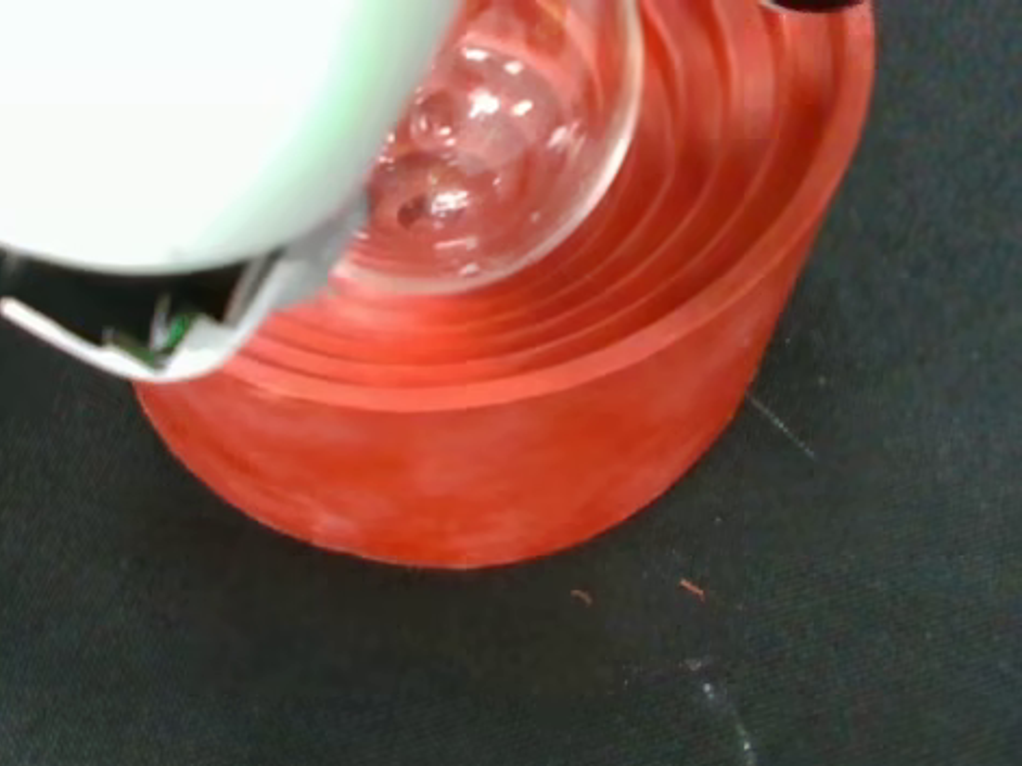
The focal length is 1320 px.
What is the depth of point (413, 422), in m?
0.133
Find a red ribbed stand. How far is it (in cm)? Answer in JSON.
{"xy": [493, 424], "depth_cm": 13.5}
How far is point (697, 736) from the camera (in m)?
0.163
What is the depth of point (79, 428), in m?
0.186
